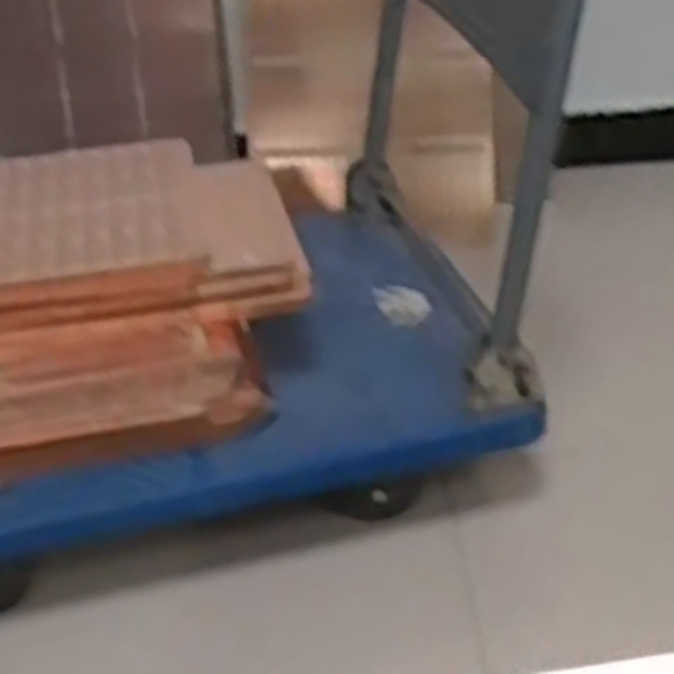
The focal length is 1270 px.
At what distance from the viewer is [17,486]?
3.722ft

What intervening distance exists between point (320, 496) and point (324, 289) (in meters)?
0.27

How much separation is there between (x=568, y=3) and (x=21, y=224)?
0.54 metres

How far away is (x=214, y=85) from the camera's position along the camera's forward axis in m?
1.80

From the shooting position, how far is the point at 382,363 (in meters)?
1.29

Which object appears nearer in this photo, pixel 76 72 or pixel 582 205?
pixel 76 72

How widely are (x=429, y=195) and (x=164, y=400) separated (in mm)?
708

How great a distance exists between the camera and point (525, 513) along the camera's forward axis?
134.1cm

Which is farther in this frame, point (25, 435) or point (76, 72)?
point (76, 72)

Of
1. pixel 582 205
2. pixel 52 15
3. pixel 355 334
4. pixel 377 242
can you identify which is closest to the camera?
pixel 355 334

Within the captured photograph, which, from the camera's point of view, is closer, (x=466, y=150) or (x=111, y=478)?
(x=111, y=478)

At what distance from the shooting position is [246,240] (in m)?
1.17

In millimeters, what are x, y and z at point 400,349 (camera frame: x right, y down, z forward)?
(65, 12, 1318)

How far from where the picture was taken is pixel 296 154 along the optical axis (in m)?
1.83

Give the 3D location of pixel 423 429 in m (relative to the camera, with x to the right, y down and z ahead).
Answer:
(0.081, 0.087, 1.215)

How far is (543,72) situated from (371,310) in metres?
0.40

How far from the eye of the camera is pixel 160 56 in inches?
69.87

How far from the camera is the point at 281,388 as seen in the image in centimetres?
124.8

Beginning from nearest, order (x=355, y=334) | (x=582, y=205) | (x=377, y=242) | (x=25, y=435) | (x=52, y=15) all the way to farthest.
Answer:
(x=25, y=435) < (x=355, y=334) < (x=377, y=242) < (x=52, y=15) < (x=582, y=205)

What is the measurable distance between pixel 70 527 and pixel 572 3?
0.63m

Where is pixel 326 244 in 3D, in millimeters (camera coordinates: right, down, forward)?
(-12, -109, 1500)

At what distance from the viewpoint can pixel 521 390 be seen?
1211mm

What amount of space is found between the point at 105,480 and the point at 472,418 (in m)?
0.35
